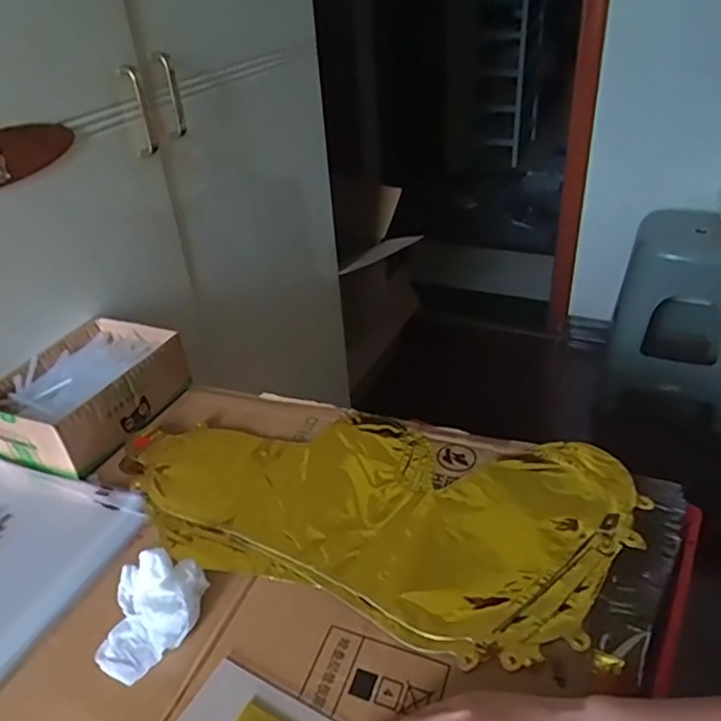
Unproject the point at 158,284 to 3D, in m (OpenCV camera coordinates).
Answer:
(-0.295, -0.110, 0.901)

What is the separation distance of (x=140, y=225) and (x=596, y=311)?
6.783 feet

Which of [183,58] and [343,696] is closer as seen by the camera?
[343,696]

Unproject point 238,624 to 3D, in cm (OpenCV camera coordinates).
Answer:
(-9.2, 19.8, 46.2)

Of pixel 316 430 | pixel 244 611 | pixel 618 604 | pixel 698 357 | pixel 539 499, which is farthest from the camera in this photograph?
pixel 698 357

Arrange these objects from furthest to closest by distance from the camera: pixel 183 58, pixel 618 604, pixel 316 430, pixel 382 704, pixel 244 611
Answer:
pixel 183 58 > pixel 618 604 > pixel 316 430 > pixel 244 611 > pixel 382 704

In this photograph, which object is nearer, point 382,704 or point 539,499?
point 382,704

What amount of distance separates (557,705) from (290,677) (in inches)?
7.00

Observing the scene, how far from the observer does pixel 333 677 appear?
1.398ft

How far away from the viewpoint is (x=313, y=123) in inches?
49.95

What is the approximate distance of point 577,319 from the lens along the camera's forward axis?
2.557 metres

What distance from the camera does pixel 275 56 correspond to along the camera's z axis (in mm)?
1201

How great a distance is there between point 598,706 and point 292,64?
1.183m

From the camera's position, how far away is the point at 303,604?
1.555 feet

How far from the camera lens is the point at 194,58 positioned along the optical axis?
1.275m

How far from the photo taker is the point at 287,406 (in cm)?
69.3

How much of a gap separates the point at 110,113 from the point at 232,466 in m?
0.470

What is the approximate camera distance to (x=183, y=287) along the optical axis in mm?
924

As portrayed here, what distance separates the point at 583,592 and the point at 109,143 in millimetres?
726

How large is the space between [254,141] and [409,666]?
113.1 cm

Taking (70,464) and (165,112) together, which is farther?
(165,112)

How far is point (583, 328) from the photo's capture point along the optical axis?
8.394 feet

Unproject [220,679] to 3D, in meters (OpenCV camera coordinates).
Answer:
(-0.097, 0.221, 0.427)
